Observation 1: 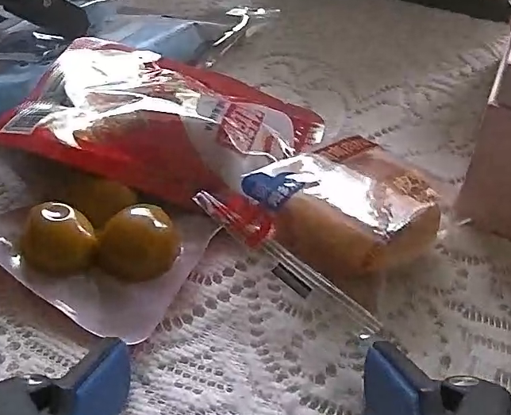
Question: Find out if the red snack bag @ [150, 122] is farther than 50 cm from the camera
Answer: No.

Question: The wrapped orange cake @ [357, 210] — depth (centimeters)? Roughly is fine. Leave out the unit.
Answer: 19

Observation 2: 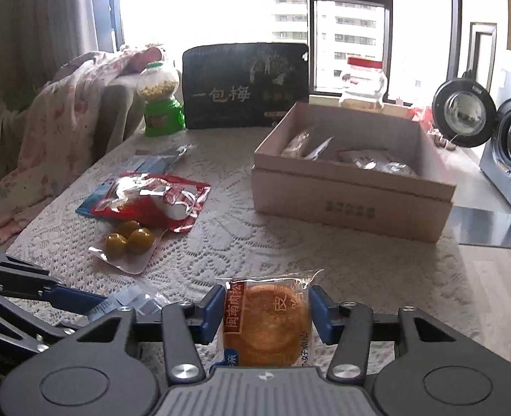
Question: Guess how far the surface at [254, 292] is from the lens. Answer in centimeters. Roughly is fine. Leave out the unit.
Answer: 13

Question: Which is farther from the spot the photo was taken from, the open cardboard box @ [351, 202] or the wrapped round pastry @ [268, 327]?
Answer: open cardboard box

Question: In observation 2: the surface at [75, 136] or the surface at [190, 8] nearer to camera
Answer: surface at [75, 136]

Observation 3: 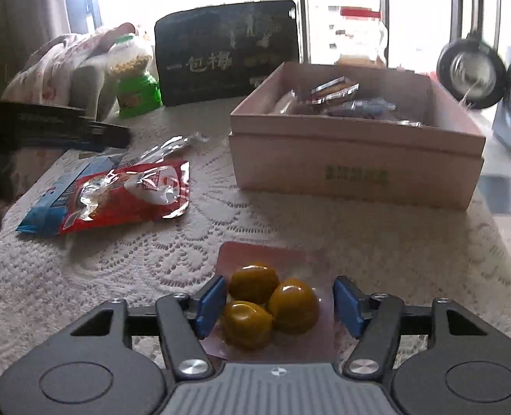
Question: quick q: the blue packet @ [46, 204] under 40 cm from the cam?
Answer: Yes.

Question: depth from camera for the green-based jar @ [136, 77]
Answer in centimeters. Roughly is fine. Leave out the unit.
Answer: 44

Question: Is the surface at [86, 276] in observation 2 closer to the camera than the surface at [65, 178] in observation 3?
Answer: Yes.

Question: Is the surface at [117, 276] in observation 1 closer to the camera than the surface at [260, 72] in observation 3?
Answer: Yes.

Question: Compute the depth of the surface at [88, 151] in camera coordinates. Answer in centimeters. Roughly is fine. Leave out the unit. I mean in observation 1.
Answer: 21

